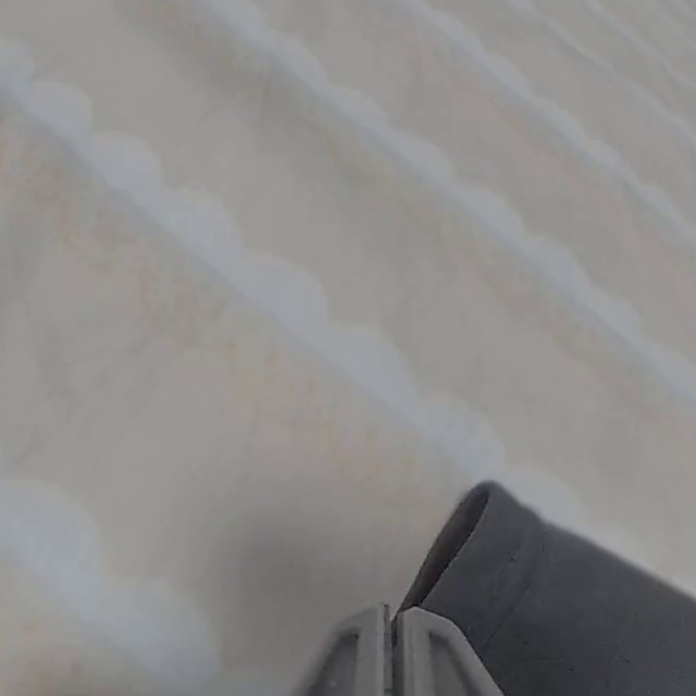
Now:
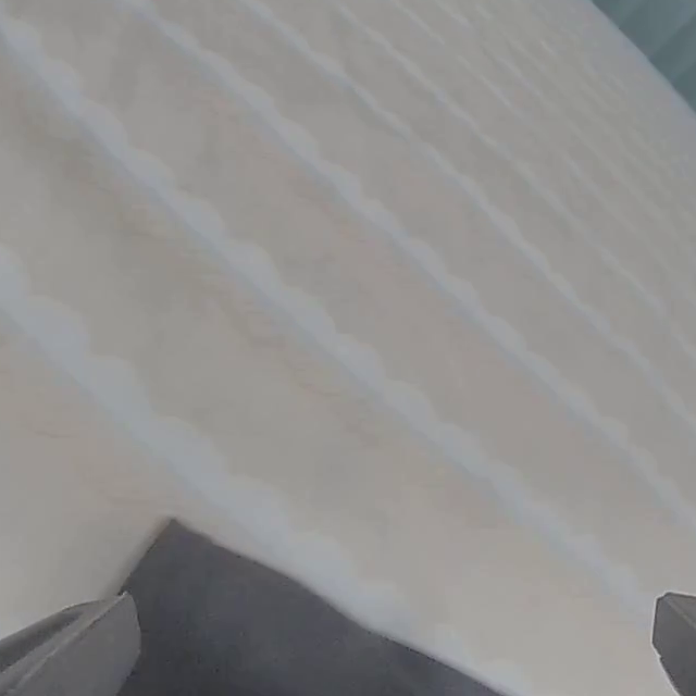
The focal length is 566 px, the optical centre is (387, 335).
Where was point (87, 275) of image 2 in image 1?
[313, 225]
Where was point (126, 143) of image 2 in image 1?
[328, 76]
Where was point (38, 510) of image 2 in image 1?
[289, 524]
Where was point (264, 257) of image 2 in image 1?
[504, 201]
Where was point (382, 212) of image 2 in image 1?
[608, 152]
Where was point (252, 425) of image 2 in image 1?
[527, 401]
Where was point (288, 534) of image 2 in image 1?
[581, 533]
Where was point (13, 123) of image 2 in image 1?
[195, 57]
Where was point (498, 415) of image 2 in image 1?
out of view
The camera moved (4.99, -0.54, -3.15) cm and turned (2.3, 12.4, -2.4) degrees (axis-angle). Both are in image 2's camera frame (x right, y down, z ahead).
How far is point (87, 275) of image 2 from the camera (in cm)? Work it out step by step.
In image 1: (313, 225)
Lens distortion: too large to triangulate
Estimated depth ≈ 17.8 cm
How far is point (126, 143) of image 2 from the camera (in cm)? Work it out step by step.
In image 1: (328, 76)
Lens distortion: too large to triangulate
Estimated depth ≈ 21.2 cm
